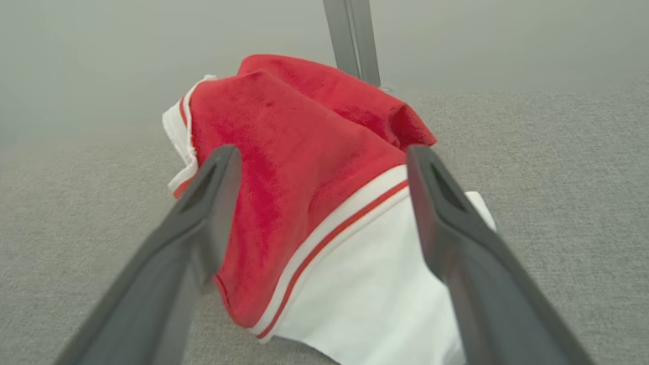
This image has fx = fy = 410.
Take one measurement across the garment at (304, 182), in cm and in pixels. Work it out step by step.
Physical span ≈ 17.5 cm
Opposite edges: (287, 57), (328, 356)
Span in the image = √((328 − 287)² + (356 − 57)²) = 302 px
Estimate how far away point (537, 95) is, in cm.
37.9
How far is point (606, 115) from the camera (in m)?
0.326
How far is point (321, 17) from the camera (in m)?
0.715
